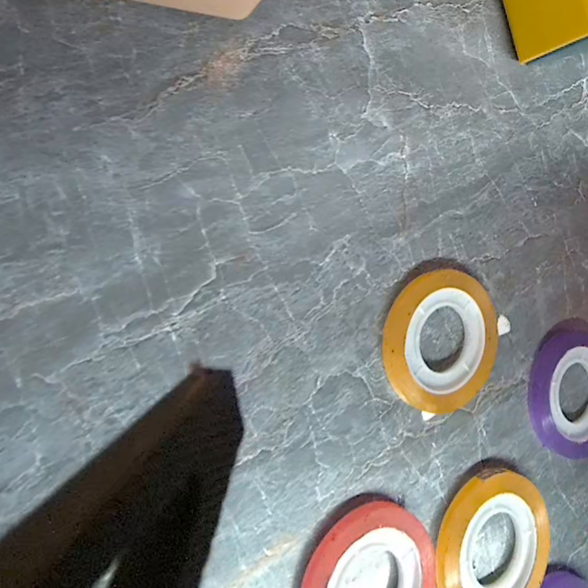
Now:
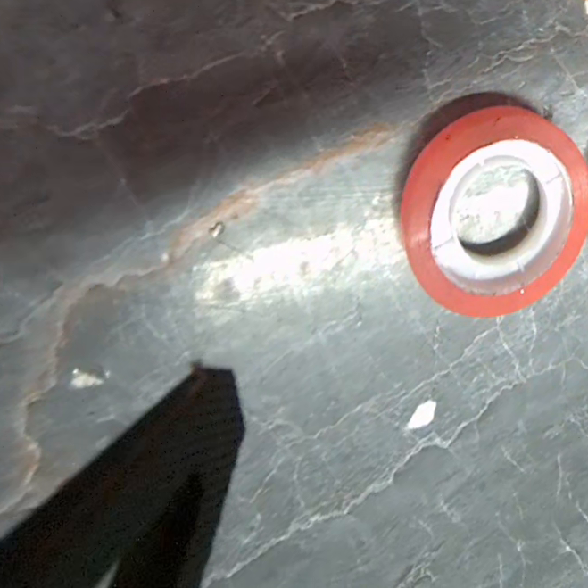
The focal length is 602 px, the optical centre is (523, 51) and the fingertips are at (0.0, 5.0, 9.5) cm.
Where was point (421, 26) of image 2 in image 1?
[315, 455]
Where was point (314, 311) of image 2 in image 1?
out of view
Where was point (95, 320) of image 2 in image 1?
out of view
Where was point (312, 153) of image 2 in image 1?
[237, 572]
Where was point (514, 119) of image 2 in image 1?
[378, 511]
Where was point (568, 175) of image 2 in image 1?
[418, 548]
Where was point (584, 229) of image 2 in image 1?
out of view
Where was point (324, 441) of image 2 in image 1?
out of view
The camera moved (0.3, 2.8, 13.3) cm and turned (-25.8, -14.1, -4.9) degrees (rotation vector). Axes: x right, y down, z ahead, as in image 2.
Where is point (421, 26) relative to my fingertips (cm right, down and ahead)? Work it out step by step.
Same point in image 1: (315, 455)
Lens distortion: small, but non-square pixels can throw off triangulation
Estimated depth ≈ 14.8 cm
Right of the camera = (x - centre x) × depth / focal length = (421 - 523) × 14.8 / 602 = -2.5 cm
Down from the camera = (y - centre y) × depth / focal length = (26 - 51) × 14.8 / 602 = -0.6 cm
From the fingertips = (right, down, depth) - fingertips = (-2.5, -0.6, 14.8) - (0.0, 5.0, 9.5) = (-2.5, -5.6, 5.3) cm
Would closing now pinch that exact spot? no
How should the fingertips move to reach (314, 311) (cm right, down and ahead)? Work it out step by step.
Same point in image 1: out of view, so can't triangulate
Estimated depth ≈ 14.9 cm
Right of the camera ≈ -5.2 cm
Down from the camera ≈ 6.0 cm
From the fingertips = (right, down, depth) - fingertips = (-5.2, 6.0, 14.9) - (0.0, 5.0, 9.5) = (-5.2, 1.0, 5.4) cm
Would closing now pinch that exact spot? no
